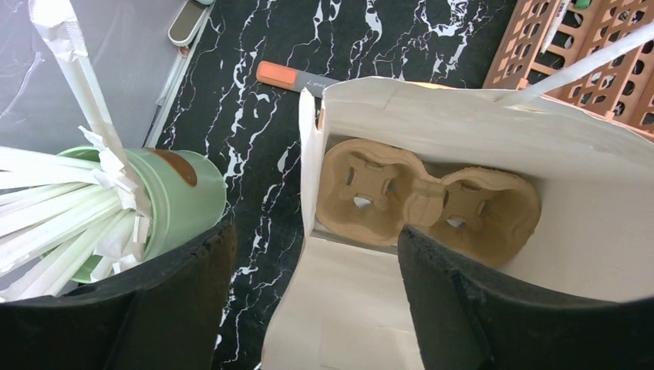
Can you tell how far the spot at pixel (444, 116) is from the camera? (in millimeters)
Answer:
168 mm.
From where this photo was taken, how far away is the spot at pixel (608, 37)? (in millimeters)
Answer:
333 mm.
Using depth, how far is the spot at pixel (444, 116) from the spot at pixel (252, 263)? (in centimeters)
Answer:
30.7 cm.
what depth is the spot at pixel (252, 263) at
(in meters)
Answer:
0.406 m.
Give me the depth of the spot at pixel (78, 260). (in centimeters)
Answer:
24.4 cm.
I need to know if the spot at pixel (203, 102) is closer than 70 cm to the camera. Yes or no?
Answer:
Yes.
